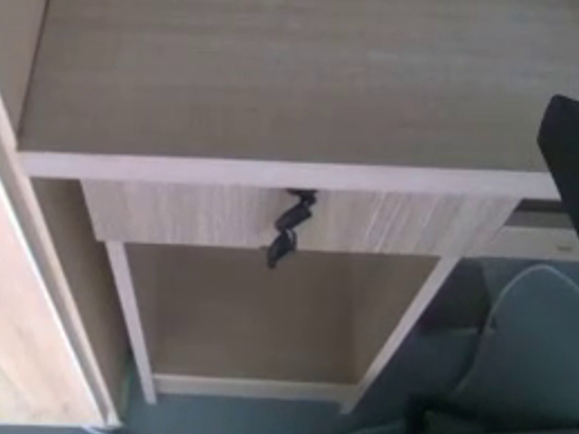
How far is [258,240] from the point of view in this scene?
21.72 inches

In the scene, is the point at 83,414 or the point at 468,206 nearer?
the point at 468,206

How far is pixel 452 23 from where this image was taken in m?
0.503

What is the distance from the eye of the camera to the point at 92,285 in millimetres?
683

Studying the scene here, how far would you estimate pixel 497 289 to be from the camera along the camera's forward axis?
1214 mm

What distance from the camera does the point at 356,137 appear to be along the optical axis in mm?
448

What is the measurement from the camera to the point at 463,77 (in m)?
0.481

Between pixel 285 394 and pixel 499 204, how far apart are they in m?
0.630

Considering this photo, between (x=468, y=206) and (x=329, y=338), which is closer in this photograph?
(x=468, y=206)

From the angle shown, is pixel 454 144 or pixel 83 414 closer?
pixel 454 144

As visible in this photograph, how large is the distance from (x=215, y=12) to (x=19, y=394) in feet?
1.813

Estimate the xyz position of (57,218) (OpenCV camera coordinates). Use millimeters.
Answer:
(-167, 2, 518)

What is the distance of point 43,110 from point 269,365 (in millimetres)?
629

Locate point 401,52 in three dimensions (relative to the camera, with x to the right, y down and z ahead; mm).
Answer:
(71, -106, 485)

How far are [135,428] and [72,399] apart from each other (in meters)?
0.234

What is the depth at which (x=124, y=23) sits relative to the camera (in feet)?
1.545

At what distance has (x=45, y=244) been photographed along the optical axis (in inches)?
20.55

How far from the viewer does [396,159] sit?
443 millimetres

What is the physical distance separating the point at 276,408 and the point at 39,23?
0.765 meters

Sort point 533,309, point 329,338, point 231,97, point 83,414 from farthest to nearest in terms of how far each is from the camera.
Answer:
point 533,309 > point 329,338 > point 83,414 > point 231,97

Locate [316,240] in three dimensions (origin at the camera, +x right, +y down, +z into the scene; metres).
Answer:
(0.018, 0.017, 0.555)

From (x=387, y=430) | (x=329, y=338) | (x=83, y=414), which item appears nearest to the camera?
(x=83, y=414)

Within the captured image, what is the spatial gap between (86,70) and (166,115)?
0.203ft
